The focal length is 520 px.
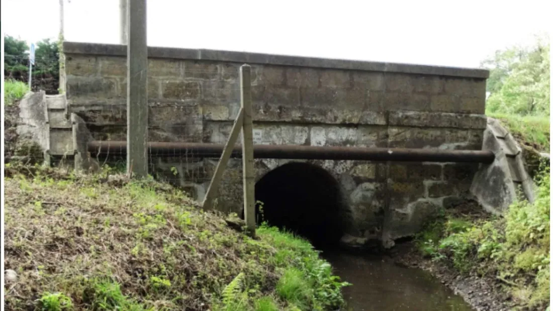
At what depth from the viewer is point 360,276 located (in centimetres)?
732

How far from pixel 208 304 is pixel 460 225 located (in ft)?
17.9

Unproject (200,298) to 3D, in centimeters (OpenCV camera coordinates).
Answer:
(-58, 108, 394)

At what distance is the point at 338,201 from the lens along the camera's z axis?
8945 mm

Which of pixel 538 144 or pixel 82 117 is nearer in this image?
pixel 82 117

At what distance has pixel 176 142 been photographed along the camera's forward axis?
7414 millimetres

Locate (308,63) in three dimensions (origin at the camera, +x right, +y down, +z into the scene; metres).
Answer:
(0.51, -1.45, 8.13)

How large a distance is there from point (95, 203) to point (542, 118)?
9.11 metres

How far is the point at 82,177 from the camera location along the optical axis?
18.8 feet

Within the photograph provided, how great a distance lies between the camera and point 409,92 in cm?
870

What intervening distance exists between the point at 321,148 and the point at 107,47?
3420 millimetres

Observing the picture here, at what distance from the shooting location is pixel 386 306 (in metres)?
6.00

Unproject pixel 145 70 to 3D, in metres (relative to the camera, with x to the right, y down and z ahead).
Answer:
(-1.58, -1.03, 6.28)

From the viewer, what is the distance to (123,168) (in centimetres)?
705

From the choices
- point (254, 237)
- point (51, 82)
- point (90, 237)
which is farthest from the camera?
point (51, 82)

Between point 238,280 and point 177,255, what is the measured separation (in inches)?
21.0

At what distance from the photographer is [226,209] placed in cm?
779

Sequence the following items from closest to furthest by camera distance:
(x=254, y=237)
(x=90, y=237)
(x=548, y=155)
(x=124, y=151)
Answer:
(x=90, y=237) → (x=254, y=237) → (x=124, y=151) → (x=548, y=155)

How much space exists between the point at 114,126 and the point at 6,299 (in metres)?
4.75

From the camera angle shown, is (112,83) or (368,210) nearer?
(112,83)

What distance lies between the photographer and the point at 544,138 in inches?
367

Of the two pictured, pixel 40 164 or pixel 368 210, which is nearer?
pixel 40 164

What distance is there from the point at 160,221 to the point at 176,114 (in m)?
3.22
